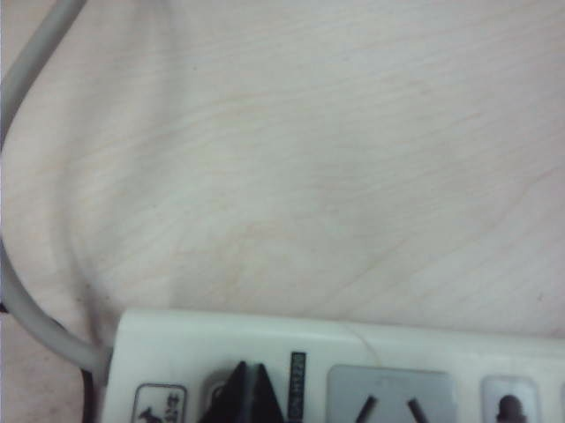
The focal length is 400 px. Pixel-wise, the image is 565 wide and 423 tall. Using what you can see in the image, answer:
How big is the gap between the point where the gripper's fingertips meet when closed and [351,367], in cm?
2.5

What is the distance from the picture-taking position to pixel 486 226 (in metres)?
0.151

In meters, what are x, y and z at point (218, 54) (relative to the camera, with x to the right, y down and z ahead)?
(-0.028, -0.063, 0.159)

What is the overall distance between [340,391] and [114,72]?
5.39 inches

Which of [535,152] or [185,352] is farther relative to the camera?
[535,152]

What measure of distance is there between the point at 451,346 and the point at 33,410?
0.414 ft

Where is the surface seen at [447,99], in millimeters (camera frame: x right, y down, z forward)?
(63, -46, 162)

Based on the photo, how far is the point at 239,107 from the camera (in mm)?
154

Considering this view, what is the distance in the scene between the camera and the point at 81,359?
11.8 centimetres

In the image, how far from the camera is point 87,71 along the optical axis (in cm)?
15.2

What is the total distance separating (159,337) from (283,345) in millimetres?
31

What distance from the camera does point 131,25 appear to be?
0.521ft

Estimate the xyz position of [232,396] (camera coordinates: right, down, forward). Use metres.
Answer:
(-0.012, 0.038, 0.084)

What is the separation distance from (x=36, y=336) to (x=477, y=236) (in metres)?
0.151

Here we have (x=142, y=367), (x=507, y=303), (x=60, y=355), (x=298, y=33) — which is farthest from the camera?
(x=298, y=33)

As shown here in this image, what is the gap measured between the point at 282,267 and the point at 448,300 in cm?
6.0

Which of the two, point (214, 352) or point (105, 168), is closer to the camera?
point (214, 352)

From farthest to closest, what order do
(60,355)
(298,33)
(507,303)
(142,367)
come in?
(298,33)
(507,303)
(60,355)
(142,367)

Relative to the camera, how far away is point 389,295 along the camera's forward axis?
14.1 cm

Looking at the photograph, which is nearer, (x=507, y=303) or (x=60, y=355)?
(x=60, y=355)

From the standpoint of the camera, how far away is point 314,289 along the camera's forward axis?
140 millimetres

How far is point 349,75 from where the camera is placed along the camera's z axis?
161mm

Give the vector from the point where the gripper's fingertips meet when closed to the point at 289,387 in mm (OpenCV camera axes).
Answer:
(9, 5, 3)

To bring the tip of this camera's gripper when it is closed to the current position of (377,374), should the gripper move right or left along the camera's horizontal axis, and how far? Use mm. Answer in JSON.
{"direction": "right", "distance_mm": 31}

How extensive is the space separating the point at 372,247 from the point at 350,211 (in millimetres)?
15

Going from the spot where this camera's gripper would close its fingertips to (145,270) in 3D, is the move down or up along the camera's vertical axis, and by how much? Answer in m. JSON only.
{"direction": "up", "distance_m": 0.018}

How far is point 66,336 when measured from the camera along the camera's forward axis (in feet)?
0.400
